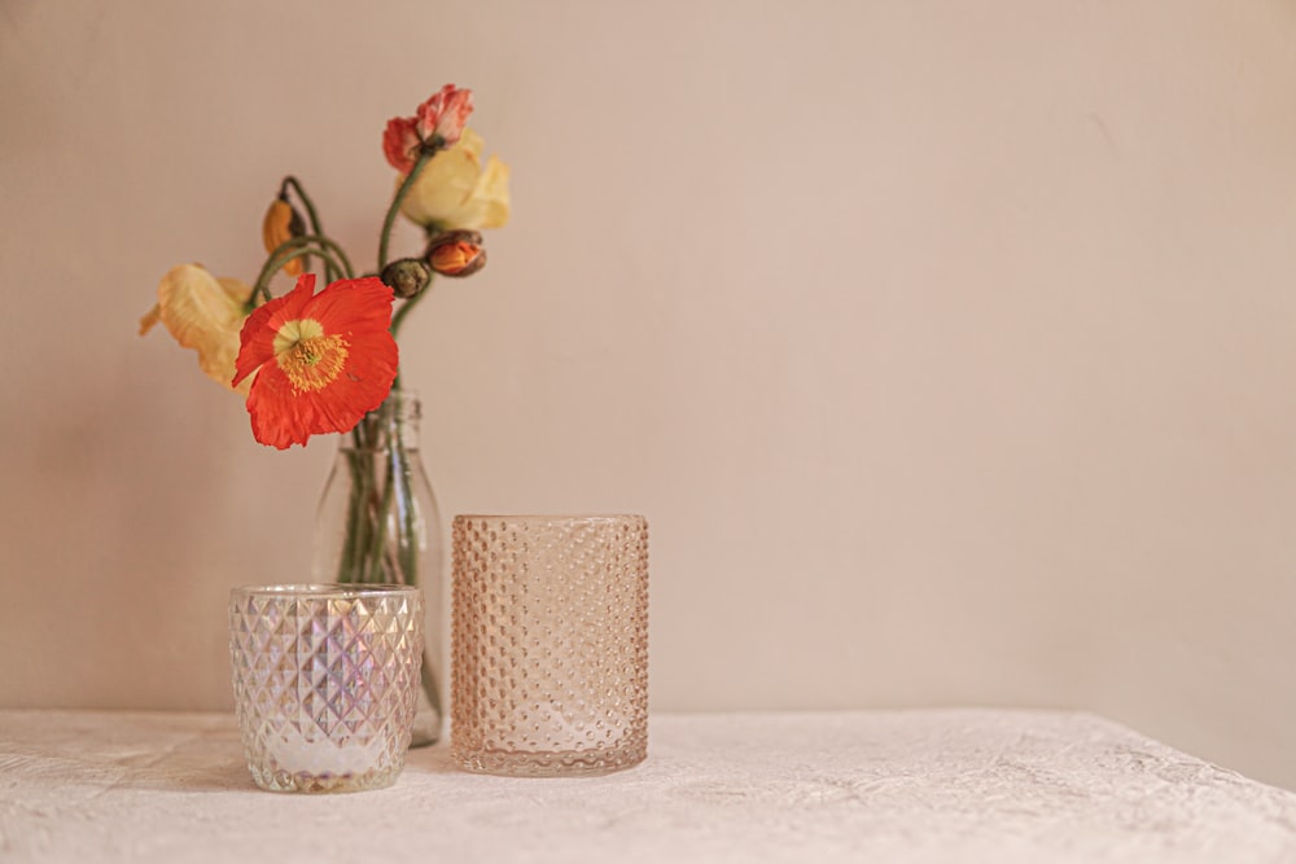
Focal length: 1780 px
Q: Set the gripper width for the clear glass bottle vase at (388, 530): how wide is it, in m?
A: about 0.059 metres
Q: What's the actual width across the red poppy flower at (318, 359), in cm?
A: about 8.4 centimetres
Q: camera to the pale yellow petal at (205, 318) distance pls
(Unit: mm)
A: about 792 millimetres
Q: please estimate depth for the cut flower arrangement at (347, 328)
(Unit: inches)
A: about 29.4 inches
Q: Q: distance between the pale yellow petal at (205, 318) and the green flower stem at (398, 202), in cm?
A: about 10.1 centimetres
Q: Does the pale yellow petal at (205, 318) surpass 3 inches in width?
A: no
